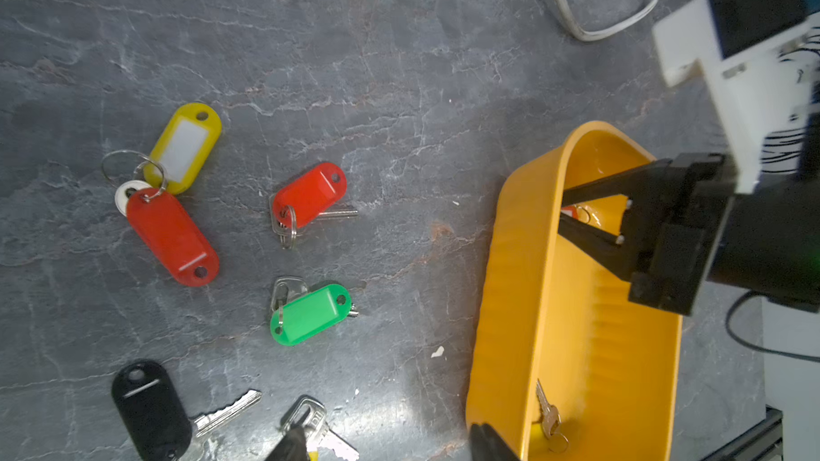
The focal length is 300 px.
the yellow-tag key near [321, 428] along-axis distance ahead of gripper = 0.06 metres
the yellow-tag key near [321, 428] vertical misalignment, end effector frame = down by 0.08 metres
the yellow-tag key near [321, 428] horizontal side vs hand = left
